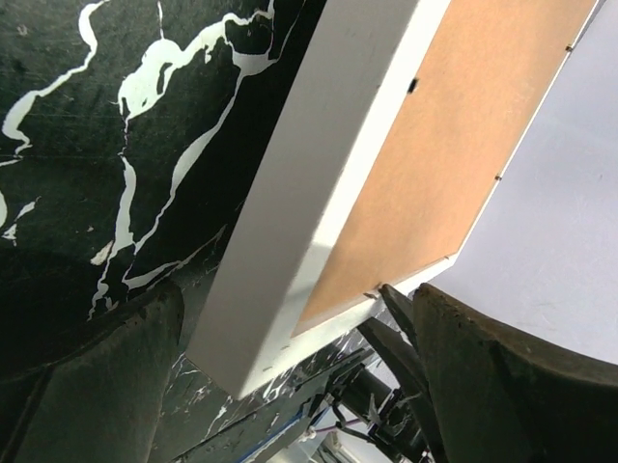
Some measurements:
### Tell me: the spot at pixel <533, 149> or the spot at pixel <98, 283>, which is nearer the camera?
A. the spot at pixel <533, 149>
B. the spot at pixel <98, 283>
B. the spot at pixel <98, 283>

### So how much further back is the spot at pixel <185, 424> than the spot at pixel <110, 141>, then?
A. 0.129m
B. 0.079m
A. 0.129m

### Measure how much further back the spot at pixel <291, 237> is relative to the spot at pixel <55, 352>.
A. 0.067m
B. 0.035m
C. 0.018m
B. 0.035m

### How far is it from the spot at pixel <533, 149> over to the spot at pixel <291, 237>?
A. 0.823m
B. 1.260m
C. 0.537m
A. 0.823m

